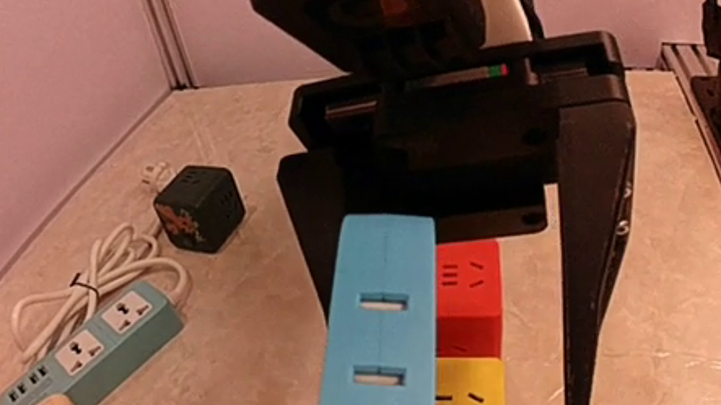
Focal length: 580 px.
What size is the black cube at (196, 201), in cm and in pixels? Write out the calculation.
Real size ≈ 7.2 cm
Edge pixels: (173, 179), (230, 235)
Size in pixels = √((230 - 173)² + (235 - 179)²) = 80 px
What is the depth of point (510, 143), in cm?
15.0
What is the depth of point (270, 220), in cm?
52.6
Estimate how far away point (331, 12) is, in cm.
9.9
